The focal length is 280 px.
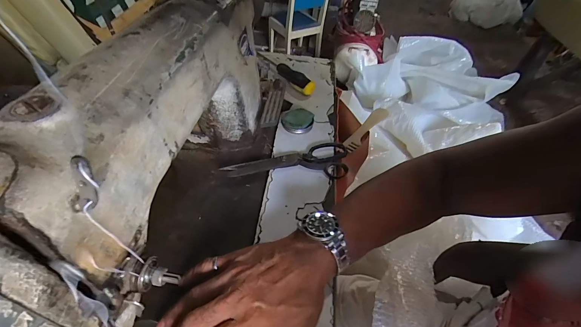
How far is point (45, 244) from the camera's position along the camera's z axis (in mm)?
119

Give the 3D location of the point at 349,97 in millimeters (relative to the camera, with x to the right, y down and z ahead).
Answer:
(256, -285, 1232)

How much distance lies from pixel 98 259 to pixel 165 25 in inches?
7.15

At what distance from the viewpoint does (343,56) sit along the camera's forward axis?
61.89 inches

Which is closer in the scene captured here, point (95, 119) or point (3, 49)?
point (95, 119)

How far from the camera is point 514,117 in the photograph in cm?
169.4

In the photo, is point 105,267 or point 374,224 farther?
point 374,224

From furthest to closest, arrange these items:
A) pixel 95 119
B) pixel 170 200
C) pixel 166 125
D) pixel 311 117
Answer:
pixel 311 117 → pixel 170 200 → pixel 166 125 → pixel 95 119

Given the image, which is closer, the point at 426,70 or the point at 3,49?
the point at 3,49

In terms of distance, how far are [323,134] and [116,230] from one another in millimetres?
364

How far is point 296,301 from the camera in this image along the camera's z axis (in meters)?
0.259

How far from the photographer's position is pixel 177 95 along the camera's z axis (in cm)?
21.3

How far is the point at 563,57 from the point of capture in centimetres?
181.6

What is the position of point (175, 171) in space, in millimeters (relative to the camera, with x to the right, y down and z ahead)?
(-170, 13, 421)

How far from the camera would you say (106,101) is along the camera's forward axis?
0.530ft

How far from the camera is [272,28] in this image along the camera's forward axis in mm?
1916

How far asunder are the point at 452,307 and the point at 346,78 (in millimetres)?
1412

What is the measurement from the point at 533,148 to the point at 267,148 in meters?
0.340

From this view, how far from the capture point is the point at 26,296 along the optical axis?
0.113m

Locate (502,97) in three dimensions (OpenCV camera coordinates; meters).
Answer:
(1.220, -0.381, 1.636)

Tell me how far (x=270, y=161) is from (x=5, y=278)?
33.1cm

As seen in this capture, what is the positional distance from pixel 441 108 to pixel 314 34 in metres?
0.939

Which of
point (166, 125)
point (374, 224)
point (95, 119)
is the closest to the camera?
point (95, 119)
